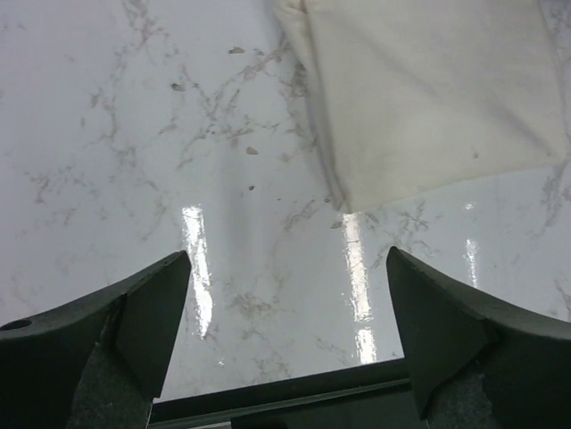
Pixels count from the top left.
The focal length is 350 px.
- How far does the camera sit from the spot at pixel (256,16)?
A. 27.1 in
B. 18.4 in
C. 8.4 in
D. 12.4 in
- D
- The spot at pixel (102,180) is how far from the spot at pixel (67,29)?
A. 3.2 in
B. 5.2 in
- B
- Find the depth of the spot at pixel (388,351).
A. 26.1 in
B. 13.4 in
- B
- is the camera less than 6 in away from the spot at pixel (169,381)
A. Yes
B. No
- B
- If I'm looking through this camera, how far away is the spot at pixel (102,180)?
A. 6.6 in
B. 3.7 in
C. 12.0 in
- C
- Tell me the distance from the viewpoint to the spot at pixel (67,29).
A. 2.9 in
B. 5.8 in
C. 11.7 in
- C
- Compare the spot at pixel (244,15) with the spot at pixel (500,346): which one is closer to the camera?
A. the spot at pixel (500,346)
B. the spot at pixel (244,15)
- A
